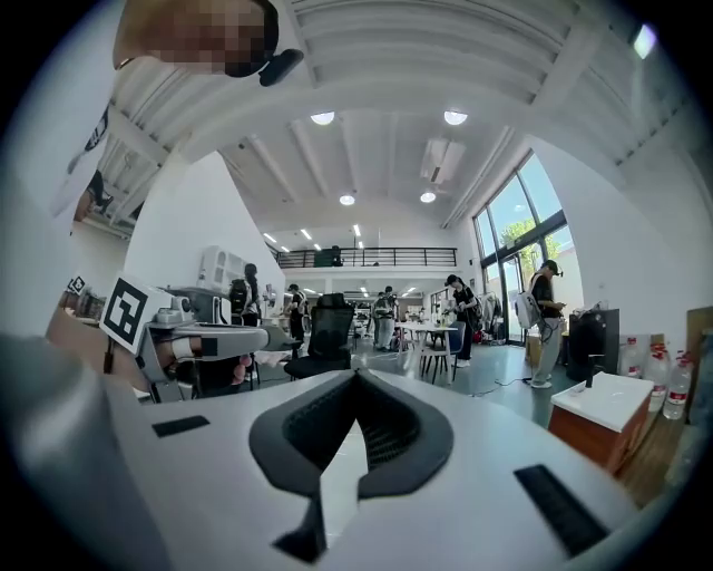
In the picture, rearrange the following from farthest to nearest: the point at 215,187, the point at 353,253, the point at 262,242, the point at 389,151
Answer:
1. the point at 353,253
2. the point at 389,151
3. the point at 262,242
4. the point at 215,187

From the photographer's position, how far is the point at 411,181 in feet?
17.98

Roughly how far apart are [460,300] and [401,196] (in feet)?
17.60

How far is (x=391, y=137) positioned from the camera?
3.86 meters

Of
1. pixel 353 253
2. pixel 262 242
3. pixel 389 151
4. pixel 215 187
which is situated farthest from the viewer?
pixel 353 253

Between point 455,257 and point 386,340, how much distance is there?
4828 mm

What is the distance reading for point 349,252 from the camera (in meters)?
6.84

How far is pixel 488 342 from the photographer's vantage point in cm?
403.2

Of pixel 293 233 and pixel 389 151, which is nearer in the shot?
pixel 389 151

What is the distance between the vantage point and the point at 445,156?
11.980 ft

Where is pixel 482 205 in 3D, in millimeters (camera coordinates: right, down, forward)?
(4174, -2670, 4512)

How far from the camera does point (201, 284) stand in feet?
4.40

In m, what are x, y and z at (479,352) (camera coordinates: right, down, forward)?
(2.897, 1.590, 3.317)

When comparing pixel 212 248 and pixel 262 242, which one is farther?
pixel 262 242

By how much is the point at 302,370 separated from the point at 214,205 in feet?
9.90

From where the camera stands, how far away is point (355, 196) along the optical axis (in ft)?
21.82

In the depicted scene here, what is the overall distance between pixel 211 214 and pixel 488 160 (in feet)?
20.31

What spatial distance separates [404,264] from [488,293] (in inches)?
126.54

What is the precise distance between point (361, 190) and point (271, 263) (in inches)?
179.20

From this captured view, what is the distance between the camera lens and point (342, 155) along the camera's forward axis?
4.65m

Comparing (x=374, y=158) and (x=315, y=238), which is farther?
(x=315, y=238)

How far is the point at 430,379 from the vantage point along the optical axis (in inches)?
80.66

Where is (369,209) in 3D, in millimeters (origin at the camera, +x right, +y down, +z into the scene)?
(500, -3253, 6723)
